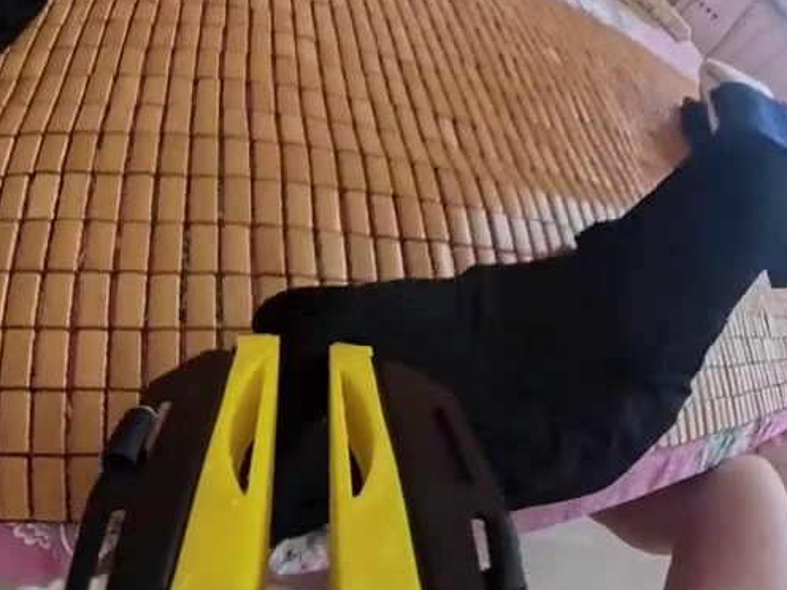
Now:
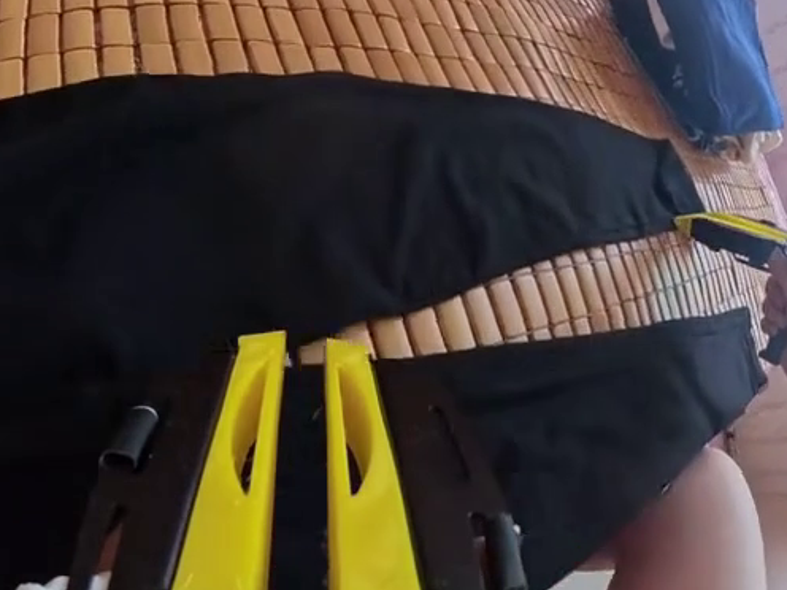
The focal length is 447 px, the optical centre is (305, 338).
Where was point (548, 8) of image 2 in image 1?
[635, 114]
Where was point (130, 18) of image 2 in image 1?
[399, 70]
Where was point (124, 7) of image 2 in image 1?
[394, 63]
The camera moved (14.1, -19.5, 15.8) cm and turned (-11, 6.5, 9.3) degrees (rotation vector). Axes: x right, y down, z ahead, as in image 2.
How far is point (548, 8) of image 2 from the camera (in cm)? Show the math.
Same point in image 1: (635, 114)
Lens distortion: too large to triangulate
Depth ≈ 48.0 cm
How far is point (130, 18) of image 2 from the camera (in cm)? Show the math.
Same point in image 1: (399, 70)
Lens distortion: too large to triangulate
Depth ≈ 28.4 cm
